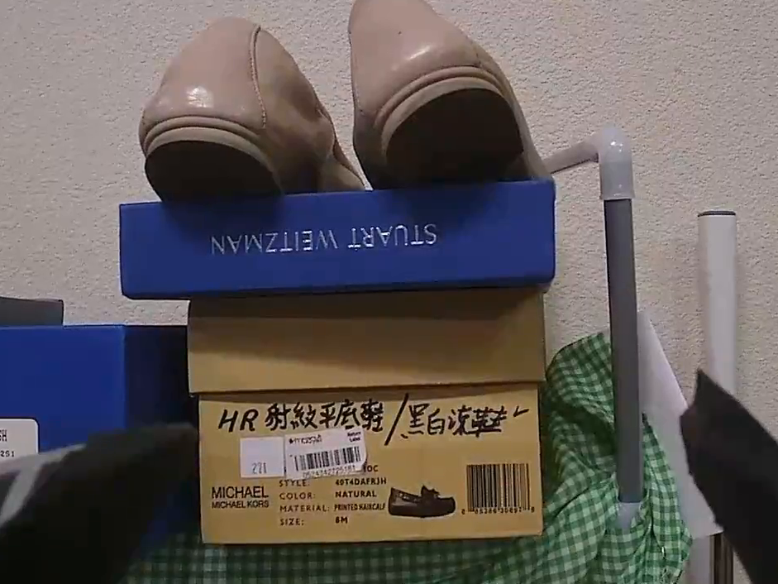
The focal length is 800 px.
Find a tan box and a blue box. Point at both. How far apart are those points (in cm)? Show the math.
Tan box: pixel (360, 416), depth: about 32.4 cm
Blue box: pixel (433, 233), depth: about 29.1 cm
Difference in the image plane: about 8.0 cm
Depth difference = 32.4 - 29.1 = 3.3 cm
Distance = sqrt(difference in the image plane^2 + depth difference^2) = sqrt(8.0^2 + 3.3^2) = 8.7 cm
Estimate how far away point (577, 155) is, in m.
0.451
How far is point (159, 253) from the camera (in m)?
0.304
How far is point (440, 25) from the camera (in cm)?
27.7
